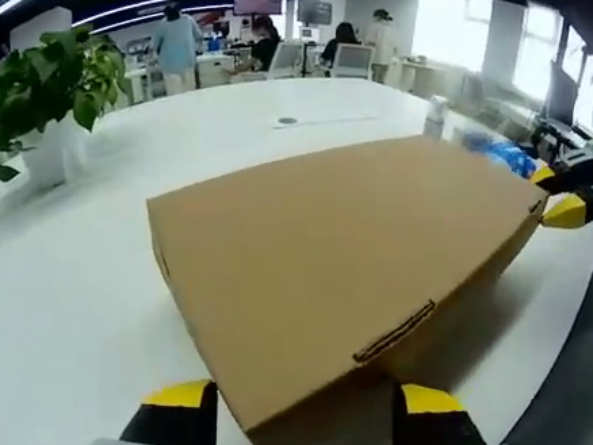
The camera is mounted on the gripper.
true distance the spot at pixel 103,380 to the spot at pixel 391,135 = 60.4 centimetres
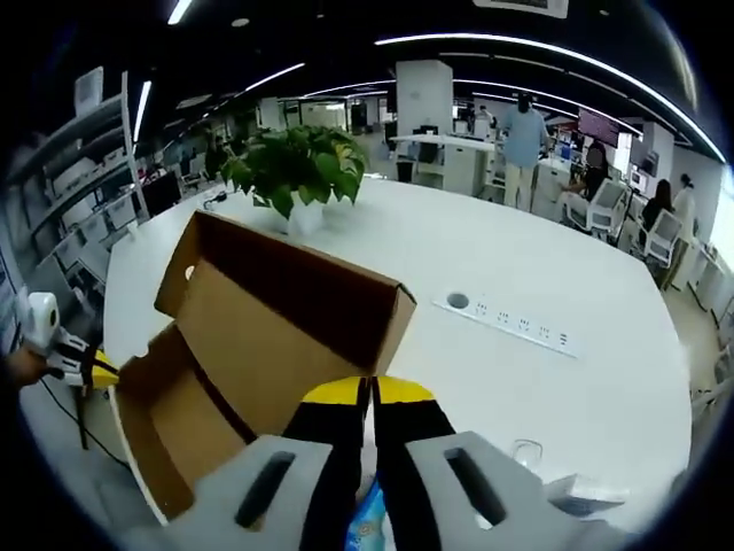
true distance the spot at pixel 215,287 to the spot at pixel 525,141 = 265.7 centimetres
